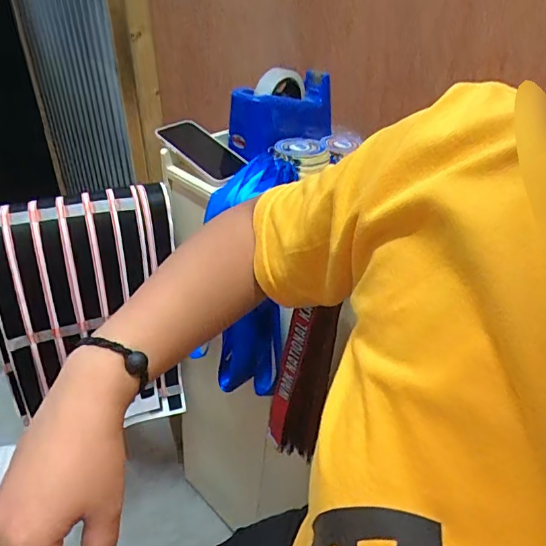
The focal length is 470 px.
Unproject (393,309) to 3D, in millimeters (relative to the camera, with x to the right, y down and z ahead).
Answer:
(58, 18, 224)

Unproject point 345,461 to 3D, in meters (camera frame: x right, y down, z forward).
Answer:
(0.034, 0.087, 0.216)

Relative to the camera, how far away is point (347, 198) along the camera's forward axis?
27.7 cm

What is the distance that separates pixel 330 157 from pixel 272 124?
0.371 ft

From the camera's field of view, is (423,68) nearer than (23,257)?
No

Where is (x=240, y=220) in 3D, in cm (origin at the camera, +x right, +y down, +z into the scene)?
(-2.9, -4.6, 40.8)

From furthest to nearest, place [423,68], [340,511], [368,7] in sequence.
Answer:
[423,68], [368,7], [340,511]

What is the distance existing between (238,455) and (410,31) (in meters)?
0.94

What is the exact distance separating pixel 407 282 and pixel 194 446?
883 millimetres

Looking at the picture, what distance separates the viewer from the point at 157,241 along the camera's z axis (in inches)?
31.21

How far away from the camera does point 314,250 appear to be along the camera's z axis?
0.32 metres

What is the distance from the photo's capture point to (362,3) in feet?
2.71

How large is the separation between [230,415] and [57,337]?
1.376 feet

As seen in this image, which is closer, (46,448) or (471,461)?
(471,461)

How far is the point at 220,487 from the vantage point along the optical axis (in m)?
1.06

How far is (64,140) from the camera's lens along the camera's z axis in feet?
6.67

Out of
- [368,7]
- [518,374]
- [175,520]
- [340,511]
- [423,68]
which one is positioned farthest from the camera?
[175,520]

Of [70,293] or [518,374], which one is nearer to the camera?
[518,374]

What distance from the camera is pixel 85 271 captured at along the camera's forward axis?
698 mm

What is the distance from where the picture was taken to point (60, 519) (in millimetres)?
265

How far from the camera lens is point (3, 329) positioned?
2.156 feet

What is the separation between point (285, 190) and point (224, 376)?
1.227ft
